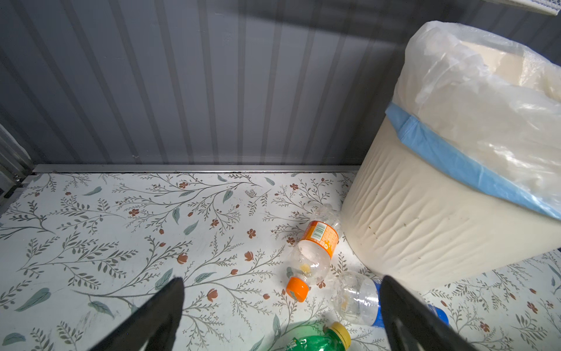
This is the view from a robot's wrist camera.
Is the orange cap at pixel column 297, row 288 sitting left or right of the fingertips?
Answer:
Right
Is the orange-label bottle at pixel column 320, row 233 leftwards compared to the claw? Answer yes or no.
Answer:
No
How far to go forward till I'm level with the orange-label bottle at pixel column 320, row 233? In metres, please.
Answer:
0.185 m
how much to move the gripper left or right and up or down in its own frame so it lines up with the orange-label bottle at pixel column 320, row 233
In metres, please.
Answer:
Right 0.067 m; down 0.134 m
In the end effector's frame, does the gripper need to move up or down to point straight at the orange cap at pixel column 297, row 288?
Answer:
Down
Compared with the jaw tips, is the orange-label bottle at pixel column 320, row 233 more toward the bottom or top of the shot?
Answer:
Top
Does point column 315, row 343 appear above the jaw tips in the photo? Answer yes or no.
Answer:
No
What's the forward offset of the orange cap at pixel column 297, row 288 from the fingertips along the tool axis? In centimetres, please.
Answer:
11.9 cm
